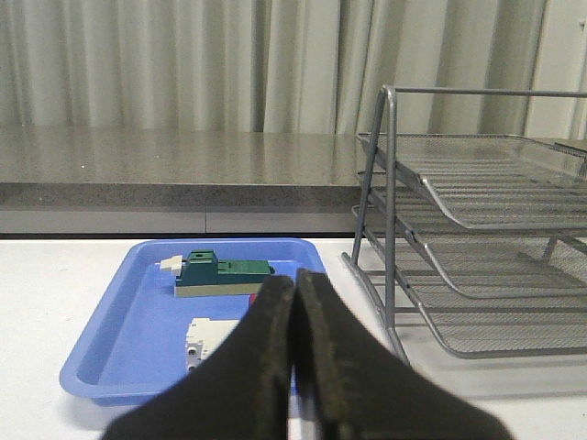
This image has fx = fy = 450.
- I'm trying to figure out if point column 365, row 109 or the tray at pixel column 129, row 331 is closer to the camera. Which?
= tray at pixel column 129, row 331
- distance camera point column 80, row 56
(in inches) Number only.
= 45.3
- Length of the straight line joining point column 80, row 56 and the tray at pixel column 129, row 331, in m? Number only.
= 0.909
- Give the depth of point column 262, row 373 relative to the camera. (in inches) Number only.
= 2.9
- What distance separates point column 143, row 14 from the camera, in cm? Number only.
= 111.4
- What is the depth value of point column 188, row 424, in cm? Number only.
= 6.0
